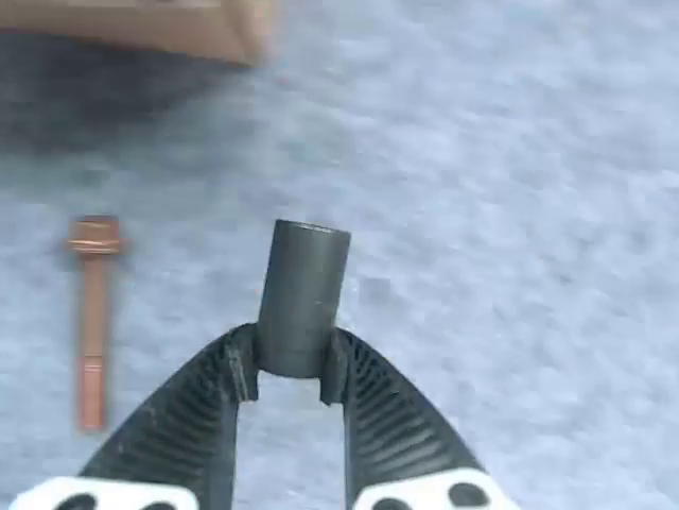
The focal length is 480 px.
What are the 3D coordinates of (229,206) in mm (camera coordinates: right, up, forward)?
(-34, 13, 160)

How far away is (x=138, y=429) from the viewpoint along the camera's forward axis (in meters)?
0.087

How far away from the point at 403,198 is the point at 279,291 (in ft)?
0.209

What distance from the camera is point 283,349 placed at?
114 mm

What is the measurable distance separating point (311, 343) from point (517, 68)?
10.9 centimetres

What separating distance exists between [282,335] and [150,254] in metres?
0.070

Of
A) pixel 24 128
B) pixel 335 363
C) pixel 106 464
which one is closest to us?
pixel 106 464

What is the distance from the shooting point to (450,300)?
6.54 inches

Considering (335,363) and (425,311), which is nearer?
(335,363)

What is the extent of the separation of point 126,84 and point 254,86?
40 mm

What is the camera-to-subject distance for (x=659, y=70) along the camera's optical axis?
0.155m

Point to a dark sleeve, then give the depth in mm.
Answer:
[302,292], 114 mm

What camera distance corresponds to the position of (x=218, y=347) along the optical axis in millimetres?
114

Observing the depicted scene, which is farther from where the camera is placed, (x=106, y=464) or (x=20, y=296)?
(x=20, y=296)

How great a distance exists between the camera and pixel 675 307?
16.8 centimetres

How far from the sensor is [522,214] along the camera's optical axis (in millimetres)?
162

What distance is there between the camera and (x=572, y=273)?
165mm

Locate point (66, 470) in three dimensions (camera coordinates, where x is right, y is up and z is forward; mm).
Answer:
(-94, -80, 172)
